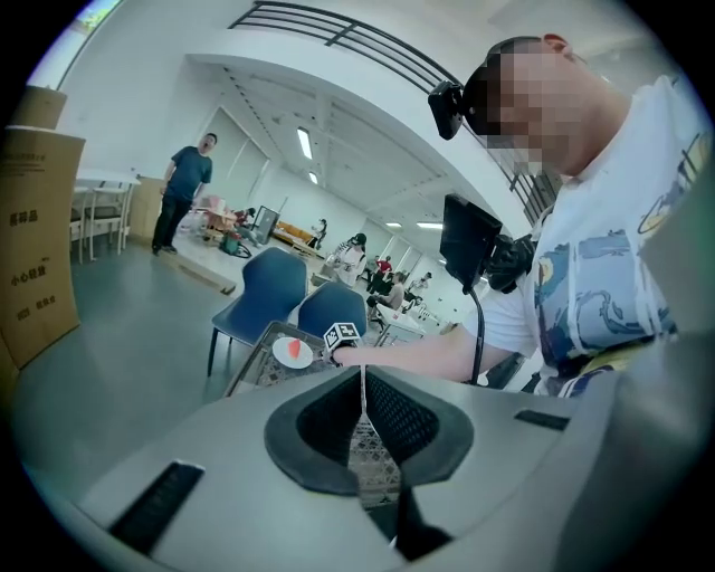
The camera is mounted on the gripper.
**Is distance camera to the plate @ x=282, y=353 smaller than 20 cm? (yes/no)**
No.

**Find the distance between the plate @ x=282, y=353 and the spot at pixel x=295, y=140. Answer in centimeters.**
Around 467.8 cm, point to point.

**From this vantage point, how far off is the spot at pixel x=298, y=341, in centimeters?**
That's 59.4 cm.

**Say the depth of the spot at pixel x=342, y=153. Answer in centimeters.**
Depth: 299.0 cm.

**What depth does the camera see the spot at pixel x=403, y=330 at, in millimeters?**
The spot at pixel x=403, y=330 sits about 2121 mm away.

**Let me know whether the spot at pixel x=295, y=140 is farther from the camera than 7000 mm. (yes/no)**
No.

